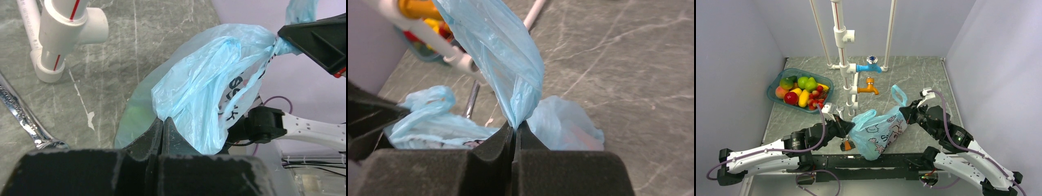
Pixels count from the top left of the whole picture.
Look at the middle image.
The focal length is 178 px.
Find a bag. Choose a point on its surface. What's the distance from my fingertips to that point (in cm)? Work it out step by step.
Where the fingertips would meet: at (517, 119), depth ≈ 14.9 cm
Bag: at (515, 124), depth ≈ 11.2 cm
Forward = object depth − fingertip depth = 11.2 − 14.9 = -3.7 cm
Right of the fingertips ≈ 0.0 cm
Down from the fingertips ≈ -0.1 cm
Distance = √(forward² + right² + down²) = √((-3.7)² + 0.0² + (-0.1)²) = 3.7 cm
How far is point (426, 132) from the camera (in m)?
0.259
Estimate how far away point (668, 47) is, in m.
0.384
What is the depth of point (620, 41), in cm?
42.5
